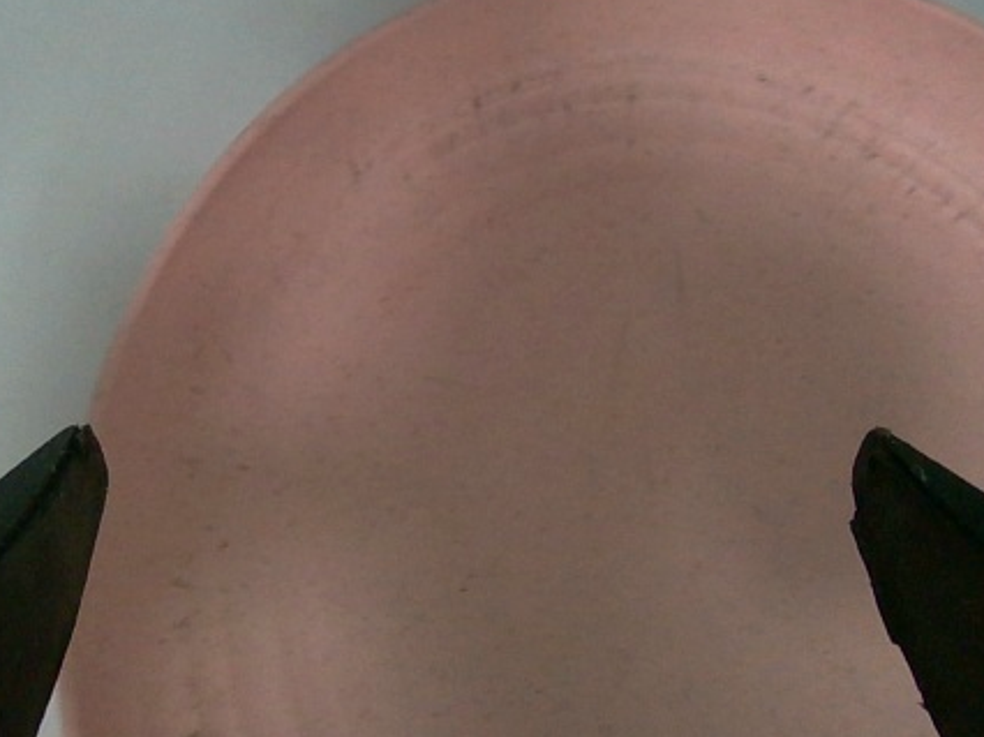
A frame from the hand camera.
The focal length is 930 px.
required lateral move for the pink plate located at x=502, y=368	right
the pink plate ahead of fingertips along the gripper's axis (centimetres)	6.3
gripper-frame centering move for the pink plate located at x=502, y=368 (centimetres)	right by 1.5 and down by 4.0
